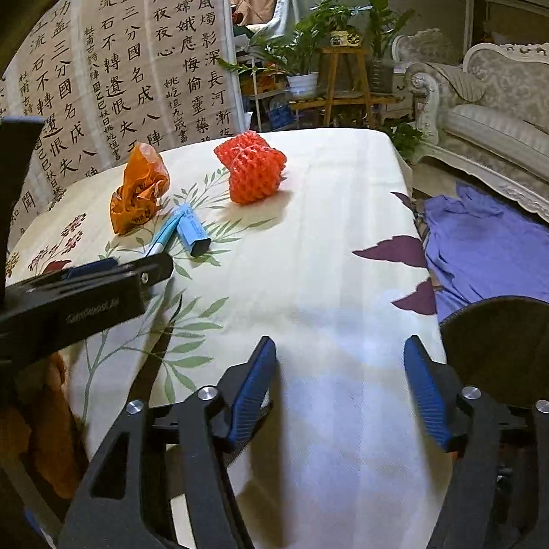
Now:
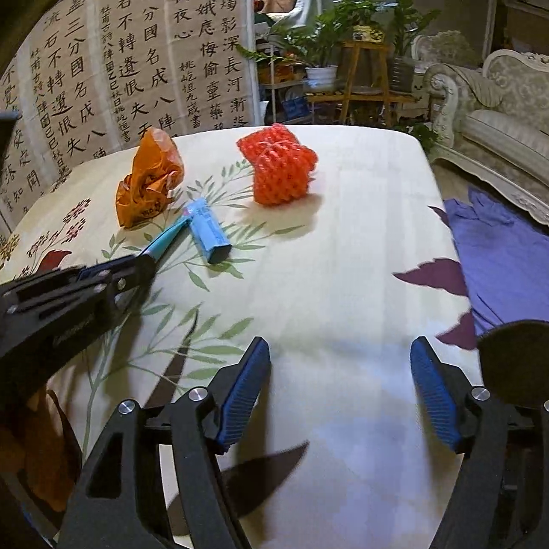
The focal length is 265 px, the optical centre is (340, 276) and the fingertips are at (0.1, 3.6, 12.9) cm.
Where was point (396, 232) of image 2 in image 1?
[360, 217]
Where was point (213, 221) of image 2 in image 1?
[195, 221]
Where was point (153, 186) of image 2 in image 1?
[142, 194]
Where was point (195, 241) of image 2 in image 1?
[180, 239]
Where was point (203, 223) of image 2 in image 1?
[187, 223]
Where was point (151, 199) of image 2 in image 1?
[141, 207]
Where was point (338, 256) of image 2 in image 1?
[305, 242]
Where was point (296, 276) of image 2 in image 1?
[267, 260]
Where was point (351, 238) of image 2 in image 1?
[318, 226]
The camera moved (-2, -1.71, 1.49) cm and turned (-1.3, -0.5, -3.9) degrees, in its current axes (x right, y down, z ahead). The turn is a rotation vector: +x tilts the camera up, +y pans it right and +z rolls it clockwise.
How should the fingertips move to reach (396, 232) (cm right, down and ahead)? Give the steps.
Match in image 1: (360, 217)
Lens distortion: too large to triangulate
Depth by eye ~ 17.5 cm
Right of the camera = (x - centre x) * depth / focal length = (396 - 340) * 17.5 / 265 = 3.7 cm
Down from the camera = (y - centre y) * depth / focal length = (232 - 276) * 17.5 / 265 = -2.9 cm
Offset = (right, down, depth) - fingertips = (3.7, -2.9, 17.5) - (0.1, 3.6, 12.9) = (3.6, -6.5, 4.6) cm
Between the fingers? no
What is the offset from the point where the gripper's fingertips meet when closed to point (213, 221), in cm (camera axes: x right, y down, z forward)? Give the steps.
Match in image 1: (195, 221)
Lens distortion: too large to triangulate
Depth by eye ~ 17.1 cm
Right of the camera ~ -9.1 cm
Down from the camera ~ -3.9 cm
Offset = (right, down, depth) - fingertips = (-9.1, -3.9, 17.1) - (0.1, 3.6, 12.9) = (-9.2, -7.5, 4.2) cm
Between the fingers? no
